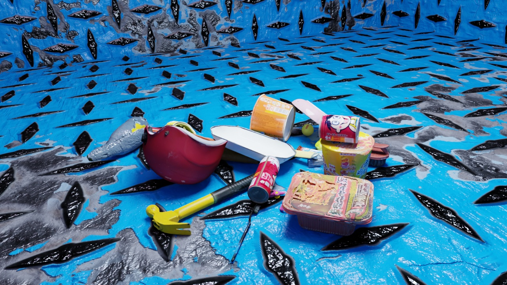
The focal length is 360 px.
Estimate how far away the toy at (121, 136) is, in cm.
119.9
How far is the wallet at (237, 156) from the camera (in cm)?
111.5
